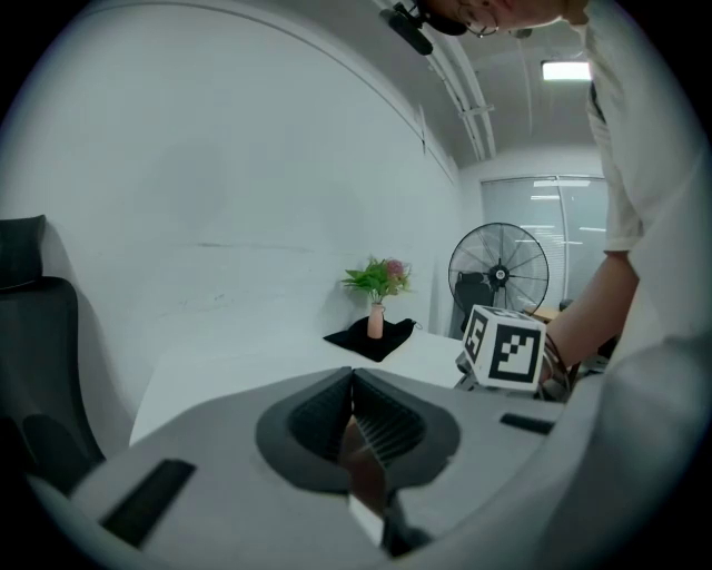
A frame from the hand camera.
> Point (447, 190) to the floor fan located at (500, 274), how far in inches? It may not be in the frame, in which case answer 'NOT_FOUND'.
41.8 in
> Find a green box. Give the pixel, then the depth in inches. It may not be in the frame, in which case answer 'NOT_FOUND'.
NOT_FOUND
